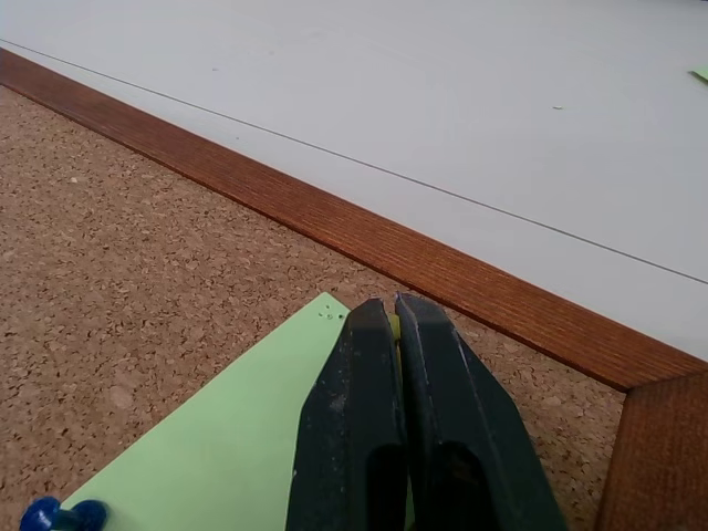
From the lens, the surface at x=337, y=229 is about 134 mm away.
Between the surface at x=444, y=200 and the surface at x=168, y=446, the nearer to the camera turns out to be the surface at x=168, y=446.
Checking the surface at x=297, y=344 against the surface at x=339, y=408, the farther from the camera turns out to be the surface at x=297, y=344.
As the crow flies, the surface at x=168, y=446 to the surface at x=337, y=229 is 74 mm.
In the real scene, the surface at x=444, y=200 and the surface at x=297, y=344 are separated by 85 mm, point to point.
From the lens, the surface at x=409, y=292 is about 120 mm away.
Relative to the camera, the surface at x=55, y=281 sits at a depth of 120 mm.
